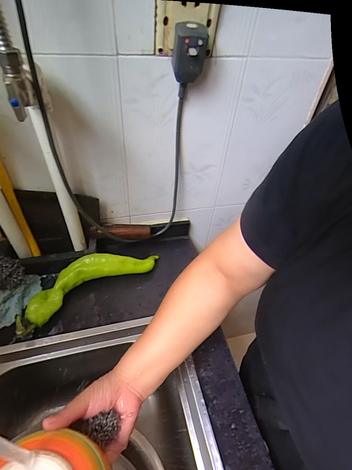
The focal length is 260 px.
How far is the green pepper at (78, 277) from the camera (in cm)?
50.8
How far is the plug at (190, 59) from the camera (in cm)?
36.4
